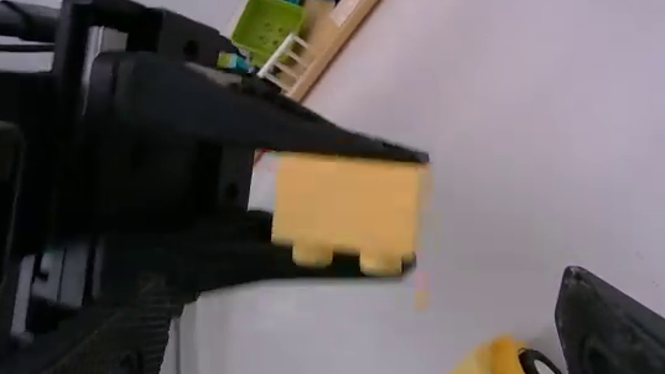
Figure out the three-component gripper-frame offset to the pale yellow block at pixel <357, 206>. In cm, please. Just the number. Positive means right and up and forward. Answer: -0.1, +0.8, +1.9
